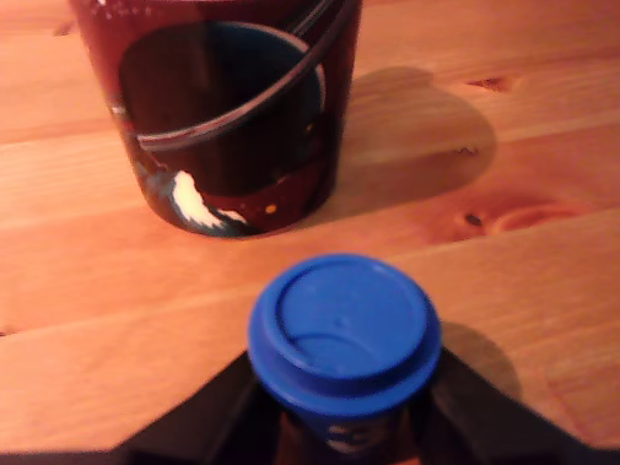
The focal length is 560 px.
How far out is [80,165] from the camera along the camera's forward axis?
20.4cm

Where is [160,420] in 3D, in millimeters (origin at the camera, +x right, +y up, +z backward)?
(-24, -30, -91)

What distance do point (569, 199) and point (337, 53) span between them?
0.103 metres

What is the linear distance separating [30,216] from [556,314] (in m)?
0.165

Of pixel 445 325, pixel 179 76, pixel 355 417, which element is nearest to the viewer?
pixel 355 417

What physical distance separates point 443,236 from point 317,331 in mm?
95

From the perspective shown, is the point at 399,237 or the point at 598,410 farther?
the point at 399,237

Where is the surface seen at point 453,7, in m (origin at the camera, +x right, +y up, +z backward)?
(0.081, 0.127, -0.313)

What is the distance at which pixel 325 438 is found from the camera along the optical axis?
0.332 feet

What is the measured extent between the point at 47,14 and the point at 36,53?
0.154 feet

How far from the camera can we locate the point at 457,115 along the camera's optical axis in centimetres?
23.1

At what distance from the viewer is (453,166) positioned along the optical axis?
8.13 inches

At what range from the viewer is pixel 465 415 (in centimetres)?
8.9

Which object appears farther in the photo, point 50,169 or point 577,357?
point 50,169

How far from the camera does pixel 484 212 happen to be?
0.188 m

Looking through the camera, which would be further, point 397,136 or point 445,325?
point 397,136

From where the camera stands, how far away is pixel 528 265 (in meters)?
0.171

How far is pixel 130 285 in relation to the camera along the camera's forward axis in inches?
6.42

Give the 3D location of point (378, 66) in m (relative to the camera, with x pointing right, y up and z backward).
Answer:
(0.032, 0.078, -0.261)

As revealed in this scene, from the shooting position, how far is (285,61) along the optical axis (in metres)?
0.135

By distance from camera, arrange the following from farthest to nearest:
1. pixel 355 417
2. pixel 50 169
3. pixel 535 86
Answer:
1. pixel 535 86
2. pixel 50 169
3. pixel 355 417

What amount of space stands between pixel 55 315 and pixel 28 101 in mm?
122

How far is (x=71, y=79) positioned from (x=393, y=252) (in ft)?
0.554
